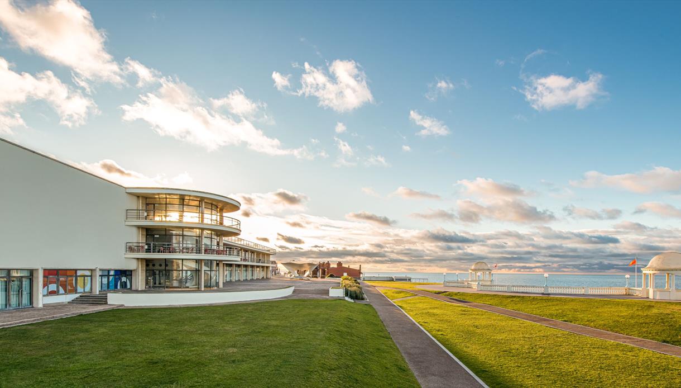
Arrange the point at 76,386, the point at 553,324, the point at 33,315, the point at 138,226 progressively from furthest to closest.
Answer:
the point at 138,226
the point at 553,324
the point at 33,315
the point at 76,386

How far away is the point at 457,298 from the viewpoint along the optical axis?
41.2 m

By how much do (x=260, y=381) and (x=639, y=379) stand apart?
532 inches

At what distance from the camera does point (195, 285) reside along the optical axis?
112 ft

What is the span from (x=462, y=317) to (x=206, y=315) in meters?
17.0

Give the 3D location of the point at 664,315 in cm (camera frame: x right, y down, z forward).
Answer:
(2128, 794, 2612)

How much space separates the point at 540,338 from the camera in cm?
2091

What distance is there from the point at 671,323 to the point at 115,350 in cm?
2958

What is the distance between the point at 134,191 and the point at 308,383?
28.2m

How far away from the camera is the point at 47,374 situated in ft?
34.6

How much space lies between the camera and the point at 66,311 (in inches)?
856

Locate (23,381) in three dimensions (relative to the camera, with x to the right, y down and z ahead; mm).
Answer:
(-8002, 4716, 10047)

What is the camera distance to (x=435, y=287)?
186 feet

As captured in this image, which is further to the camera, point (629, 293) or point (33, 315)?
point (629, 293)

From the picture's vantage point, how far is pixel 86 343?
1423cm

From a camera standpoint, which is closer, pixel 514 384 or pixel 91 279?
pixel 514 384

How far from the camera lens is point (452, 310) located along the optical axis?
31.7 m

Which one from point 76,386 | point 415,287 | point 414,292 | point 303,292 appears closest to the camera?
point 76,386

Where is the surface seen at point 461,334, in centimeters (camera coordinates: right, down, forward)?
(663, 767, 2172)

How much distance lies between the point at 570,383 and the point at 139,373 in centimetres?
1388

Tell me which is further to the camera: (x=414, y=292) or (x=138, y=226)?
(x=414, y=292)

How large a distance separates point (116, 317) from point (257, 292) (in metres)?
12.0

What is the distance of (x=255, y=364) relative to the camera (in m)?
11.6
